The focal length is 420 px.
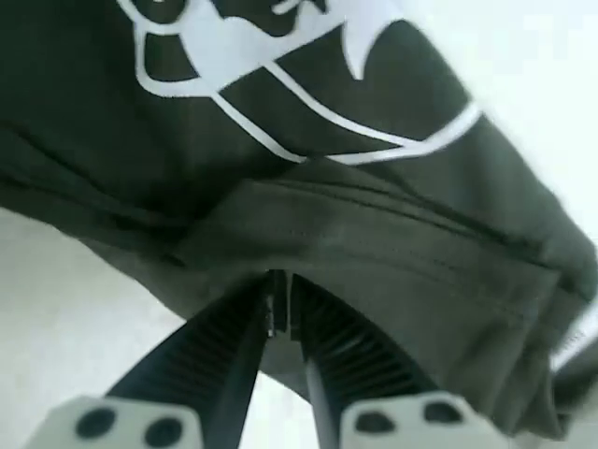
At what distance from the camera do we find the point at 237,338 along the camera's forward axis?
100 mm

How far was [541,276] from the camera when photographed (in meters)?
0.161

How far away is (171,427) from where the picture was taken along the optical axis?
7.1 centimetres

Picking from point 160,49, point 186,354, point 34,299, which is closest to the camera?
point 186,354

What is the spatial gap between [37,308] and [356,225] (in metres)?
0.124

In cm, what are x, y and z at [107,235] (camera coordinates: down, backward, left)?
(0.3, -14.2, 6.7)

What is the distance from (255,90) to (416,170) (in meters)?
0.061

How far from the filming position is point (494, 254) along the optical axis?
0.158 m

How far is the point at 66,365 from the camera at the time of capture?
167 millimetres

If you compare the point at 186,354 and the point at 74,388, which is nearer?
the point at 186,354

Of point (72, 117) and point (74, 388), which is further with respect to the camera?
point (74, 388)

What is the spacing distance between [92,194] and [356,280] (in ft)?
0.307

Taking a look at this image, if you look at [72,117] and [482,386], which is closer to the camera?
[72,117]

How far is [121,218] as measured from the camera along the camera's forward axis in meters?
0.142

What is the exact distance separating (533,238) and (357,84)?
0.087m

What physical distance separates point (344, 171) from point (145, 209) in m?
0.069

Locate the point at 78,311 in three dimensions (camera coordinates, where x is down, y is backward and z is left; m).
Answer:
(0.033, -0.161, 0.088)

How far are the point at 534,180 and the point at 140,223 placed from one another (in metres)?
0.141

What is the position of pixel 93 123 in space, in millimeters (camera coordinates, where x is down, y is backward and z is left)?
(-33, -136, 69)

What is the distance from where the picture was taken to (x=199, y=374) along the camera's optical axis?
3.44 inches

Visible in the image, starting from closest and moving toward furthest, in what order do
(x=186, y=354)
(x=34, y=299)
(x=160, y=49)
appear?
(x=186, y=354), (x=160, y=49), (x=34, y=299)

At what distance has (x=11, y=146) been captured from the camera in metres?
0.133

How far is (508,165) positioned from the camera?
5.96 inches
